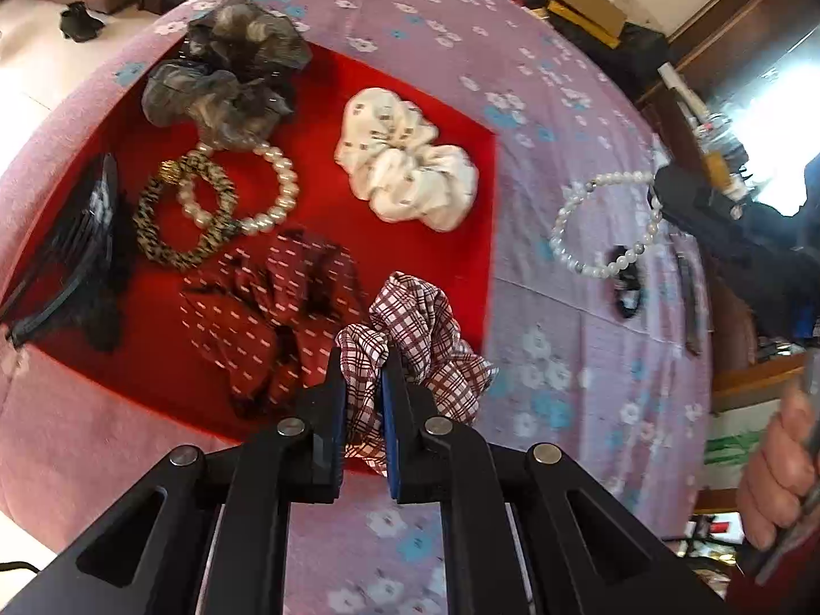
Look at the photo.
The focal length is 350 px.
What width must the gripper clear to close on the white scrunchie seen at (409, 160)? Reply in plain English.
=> The span of the white scrunchie seen at (409, 160) from edge to edge is 10.0 cm.
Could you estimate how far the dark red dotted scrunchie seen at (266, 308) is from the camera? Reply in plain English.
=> The dark red dotted scrunchie seen at (266, 308) is at a depth of 14.2 cm.
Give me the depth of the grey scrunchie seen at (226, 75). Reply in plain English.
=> The grey scrunchie seen at (226, 75) sits 16.0 cm from the camera.
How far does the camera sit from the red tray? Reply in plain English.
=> Relative to the camera, the red tray sits at a depth of 22.3 cm.
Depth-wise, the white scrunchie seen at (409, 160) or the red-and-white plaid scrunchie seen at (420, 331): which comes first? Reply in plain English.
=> Between the white scrunchie seen at (409, 160) and the red-and-white plaid scrunchie seen at (420, 331), the lens is nearest to the red-and-white plaid scrunchie.
